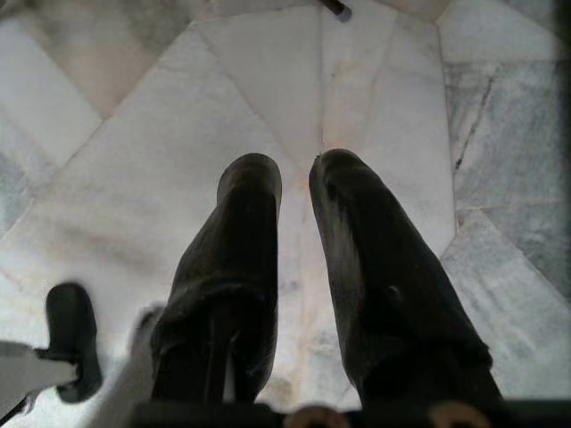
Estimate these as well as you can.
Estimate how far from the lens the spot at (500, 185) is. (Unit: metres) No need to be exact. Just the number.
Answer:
0.70
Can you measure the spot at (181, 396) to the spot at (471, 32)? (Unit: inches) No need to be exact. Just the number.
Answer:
34
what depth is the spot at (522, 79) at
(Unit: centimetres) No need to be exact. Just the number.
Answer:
72
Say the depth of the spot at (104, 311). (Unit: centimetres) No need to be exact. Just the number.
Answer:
60
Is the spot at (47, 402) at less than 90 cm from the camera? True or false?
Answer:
True.
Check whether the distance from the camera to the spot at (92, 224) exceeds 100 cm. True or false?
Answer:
False.
